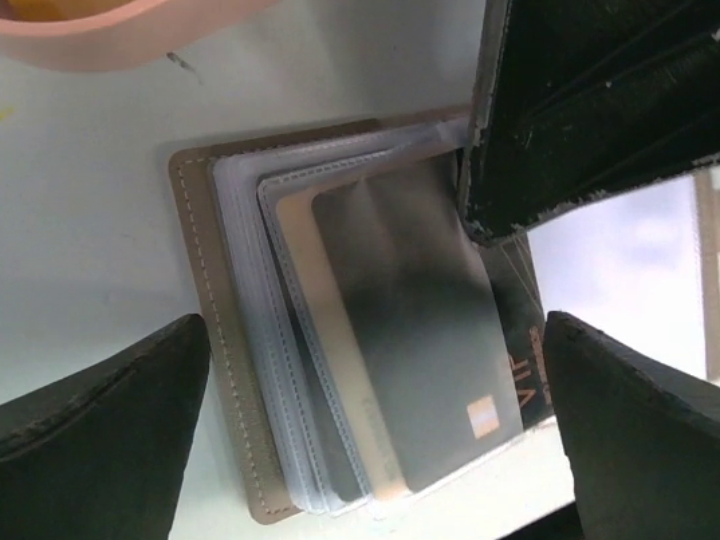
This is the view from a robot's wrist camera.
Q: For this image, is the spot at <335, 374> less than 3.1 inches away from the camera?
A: no
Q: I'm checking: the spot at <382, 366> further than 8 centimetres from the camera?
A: yes
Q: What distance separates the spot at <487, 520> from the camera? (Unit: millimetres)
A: Maybe 185 millimetres.
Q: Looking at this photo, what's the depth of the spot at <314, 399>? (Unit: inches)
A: About 5.9 inches from the camera.
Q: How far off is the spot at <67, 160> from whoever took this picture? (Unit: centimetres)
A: I'd say 14.7 centimetres.
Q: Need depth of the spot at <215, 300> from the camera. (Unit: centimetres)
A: Looks like 15.8 centimetres.
